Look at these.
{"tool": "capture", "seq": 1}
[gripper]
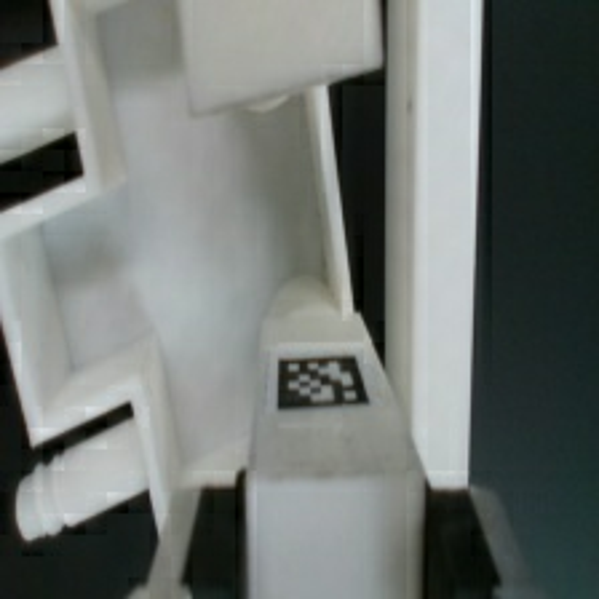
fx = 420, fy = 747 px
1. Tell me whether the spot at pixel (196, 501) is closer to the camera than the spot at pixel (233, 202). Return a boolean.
True
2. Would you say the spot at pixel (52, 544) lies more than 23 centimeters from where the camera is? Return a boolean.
False
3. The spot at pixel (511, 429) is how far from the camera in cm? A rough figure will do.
18
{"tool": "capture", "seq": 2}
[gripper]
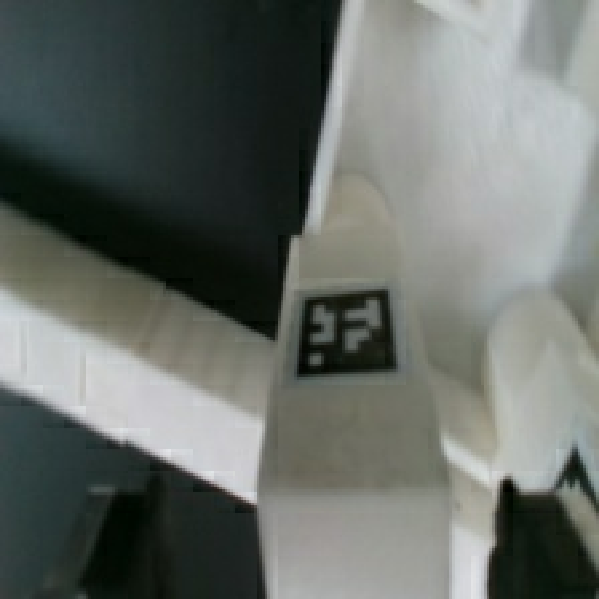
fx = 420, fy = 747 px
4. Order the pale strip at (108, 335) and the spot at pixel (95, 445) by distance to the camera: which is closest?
pale strip at (108, 335)
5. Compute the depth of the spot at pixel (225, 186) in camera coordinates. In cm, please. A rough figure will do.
15
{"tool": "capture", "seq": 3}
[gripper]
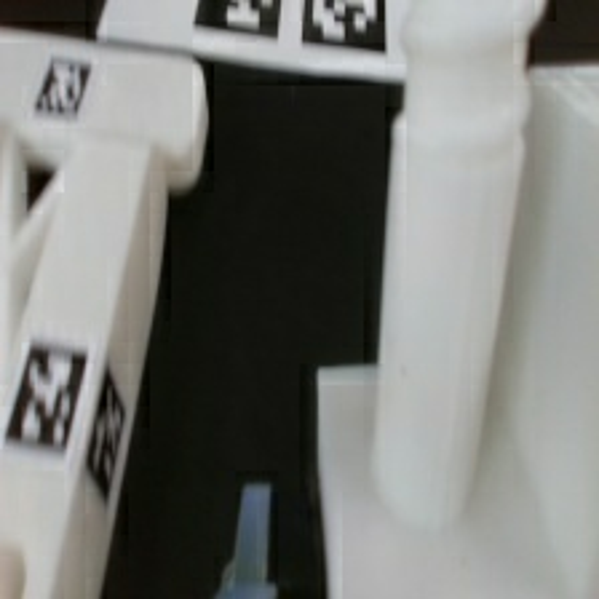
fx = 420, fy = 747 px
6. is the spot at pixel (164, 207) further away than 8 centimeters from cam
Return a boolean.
True
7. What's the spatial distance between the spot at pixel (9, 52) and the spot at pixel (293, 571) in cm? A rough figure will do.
18
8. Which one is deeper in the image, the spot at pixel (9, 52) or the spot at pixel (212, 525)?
spot at pixel (9, 52)
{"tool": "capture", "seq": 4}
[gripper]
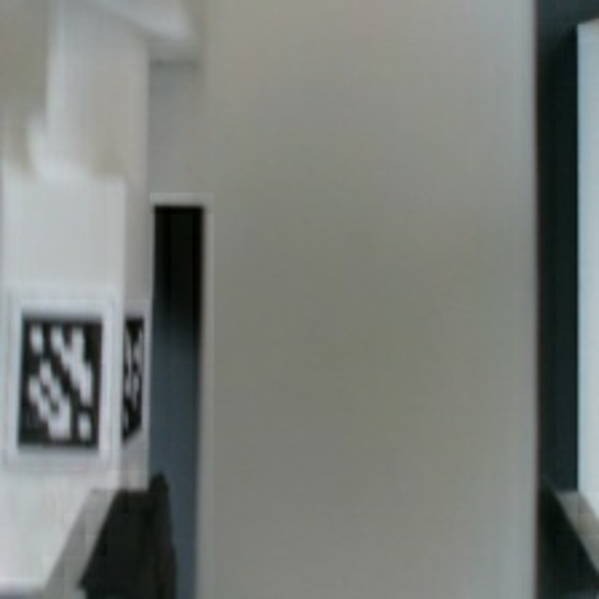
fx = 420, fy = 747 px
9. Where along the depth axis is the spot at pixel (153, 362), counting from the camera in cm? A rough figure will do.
16
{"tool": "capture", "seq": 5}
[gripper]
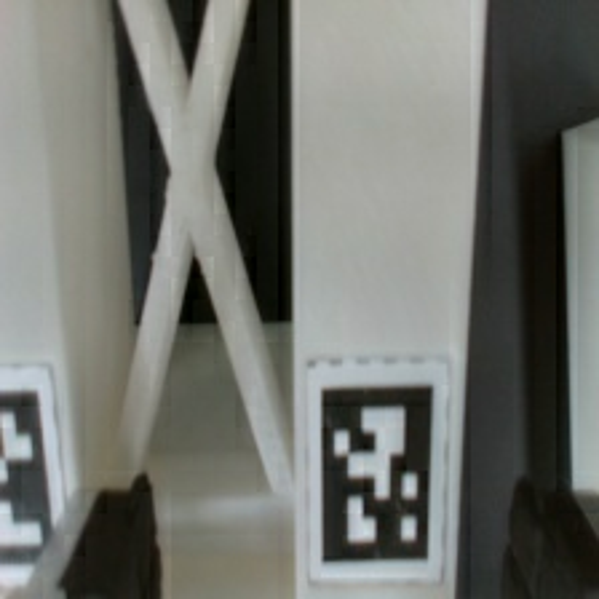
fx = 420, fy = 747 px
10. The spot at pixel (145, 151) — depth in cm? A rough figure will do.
17
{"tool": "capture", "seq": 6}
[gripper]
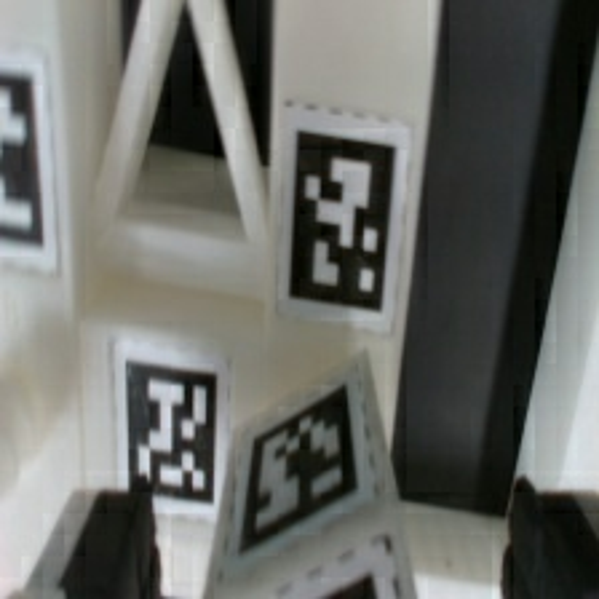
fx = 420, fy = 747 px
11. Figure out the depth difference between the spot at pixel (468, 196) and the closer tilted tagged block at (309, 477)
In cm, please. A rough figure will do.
12
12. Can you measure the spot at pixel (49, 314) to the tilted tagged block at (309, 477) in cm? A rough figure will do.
6
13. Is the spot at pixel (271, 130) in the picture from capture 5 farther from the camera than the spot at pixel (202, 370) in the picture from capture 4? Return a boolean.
True
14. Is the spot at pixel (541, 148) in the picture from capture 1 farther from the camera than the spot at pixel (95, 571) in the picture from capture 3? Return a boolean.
True
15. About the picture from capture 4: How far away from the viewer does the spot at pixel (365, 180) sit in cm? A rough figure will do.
9
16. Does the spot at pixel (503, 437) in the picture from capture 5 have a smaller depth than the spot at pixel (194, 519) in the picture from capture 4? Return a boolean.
False
